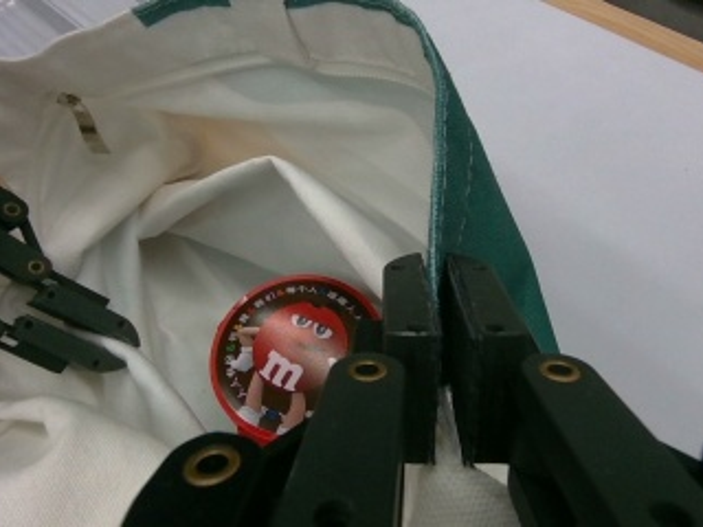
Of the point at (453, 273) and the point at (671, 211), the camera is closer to the point at (453, 273).
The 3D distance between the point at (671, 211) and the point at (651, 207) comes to 1.2 centimeters.
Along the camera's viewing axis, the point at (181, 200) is 25.0 centimeters out.
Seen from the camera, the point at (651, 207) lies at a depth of 29.1 centimeters.
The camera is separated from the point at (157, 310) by 26.0 centimeters.
